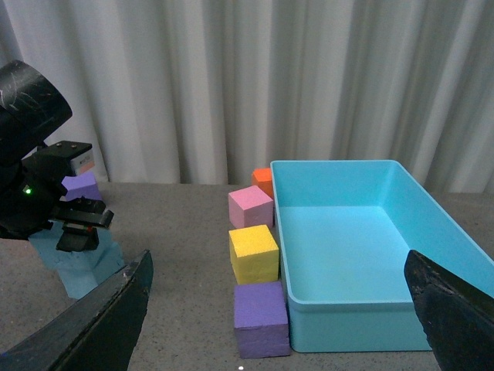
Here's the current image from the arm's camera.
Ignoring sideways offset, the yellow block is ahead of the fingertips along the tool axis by 246 mm.
